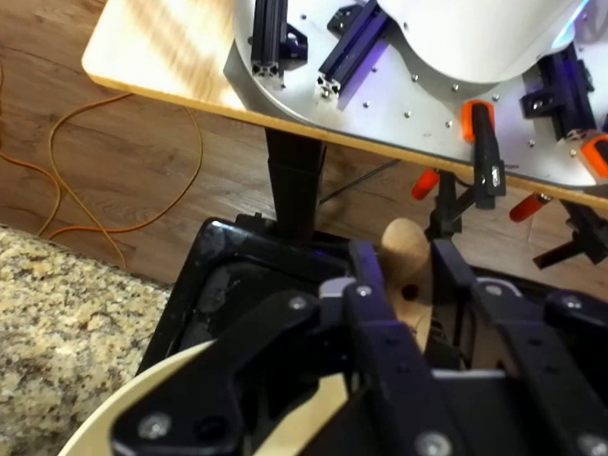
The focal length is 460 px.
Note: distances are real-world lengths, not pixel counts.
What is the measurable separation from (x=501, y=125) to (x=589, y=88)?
0.314 feet

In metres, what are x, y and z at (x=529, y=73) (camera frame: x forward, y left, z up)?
(0.450, -0.223, 0.152)

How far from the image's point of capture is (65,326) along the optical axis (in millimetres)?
416

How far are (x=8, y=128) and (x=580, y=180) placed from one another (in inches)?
59.60

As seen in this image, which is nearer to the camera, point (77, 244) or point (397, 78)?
point (397, 78)

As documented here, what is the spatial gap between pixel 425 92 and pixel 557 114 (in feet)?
0.414

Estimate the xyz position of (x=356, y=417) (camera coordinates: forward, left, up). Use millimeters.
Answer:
(85, -10, -35)

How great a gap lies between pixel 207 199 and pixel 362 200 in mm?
453

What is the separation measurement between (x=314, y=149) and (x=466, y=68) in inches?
9.19

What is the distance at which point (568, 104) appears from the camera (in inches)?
16.39

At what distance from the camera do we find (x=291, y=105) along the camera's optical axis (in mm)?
436

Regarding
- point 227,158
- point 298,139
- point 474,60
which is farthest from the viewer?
point 227,158

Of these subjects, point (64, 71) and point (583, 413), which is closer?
point (583, 413)

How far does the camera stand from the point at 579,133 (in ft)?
1.374

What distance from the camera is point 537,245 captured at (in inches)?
53.09

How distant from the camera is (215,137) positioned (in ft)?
4.637

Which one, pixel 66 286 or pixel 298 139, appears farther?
pixel 298 139

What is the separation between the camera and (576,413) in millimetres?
74

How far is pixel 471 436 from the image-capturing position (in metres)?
0.079

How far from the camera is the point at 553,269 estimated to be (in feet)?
4.357

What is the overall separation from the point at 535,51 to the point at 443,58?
0.078 m

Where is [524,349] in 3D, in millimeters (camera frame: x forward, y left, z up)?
(93, -45, -25)

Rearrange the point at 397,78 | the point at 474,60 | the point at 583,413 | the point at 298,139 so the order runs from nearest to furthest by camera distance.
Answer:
the point at 583,413 → the point at 474,60 → the point at 397,78 → the point at 298,139
